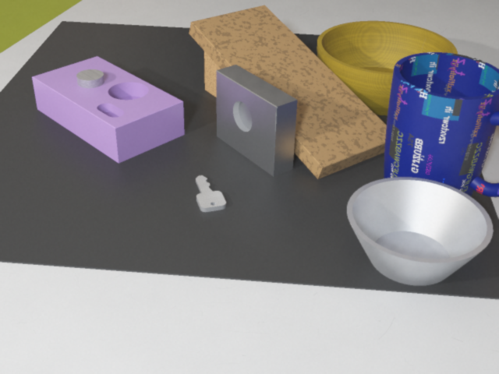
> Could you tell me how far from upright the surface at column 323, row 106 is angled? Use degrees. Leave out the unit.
73
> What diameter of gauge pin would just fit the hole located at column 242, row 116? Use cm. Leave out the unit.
2.5
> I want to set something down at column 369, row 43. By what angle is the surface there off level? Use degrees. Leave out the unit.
72
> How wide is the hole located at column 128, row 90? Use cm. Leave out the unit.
3.4
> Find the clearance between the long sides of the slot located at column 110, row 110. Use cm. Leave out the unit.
1.4
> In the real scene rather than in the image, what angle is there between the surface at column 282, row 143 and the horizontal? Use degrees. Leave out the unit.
90
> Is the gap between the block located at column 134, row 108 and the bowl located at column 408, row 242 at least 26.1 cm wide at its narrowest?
No
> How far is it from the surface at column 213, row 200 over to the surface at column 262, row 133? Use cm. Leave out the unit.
6.8
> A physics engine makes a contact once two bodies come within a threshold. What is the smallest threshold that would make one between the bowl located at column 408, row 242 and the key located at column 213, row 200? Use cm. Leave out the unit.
9.5
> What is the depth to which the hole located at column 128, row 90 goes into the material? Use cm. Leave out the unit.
1.3
